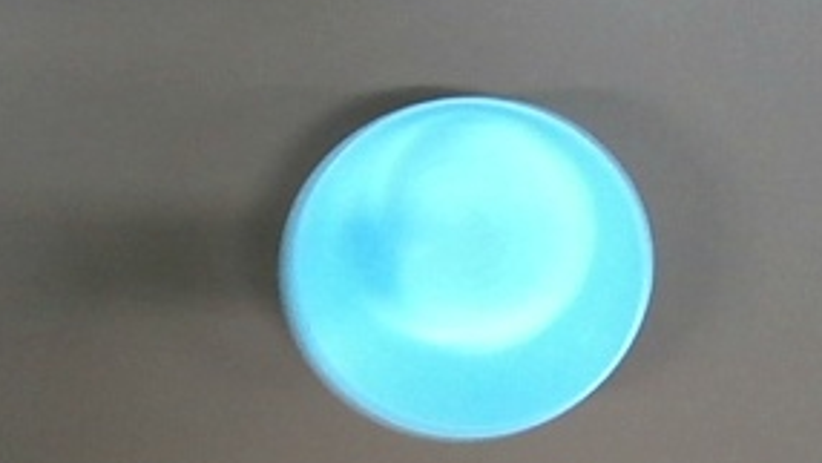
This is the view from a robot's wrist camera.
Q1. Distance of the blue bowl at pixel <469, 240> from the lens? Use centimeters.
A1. 40.7 cm

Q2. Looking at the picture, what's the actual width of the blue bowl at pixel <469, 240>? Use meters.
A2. 0.126 m

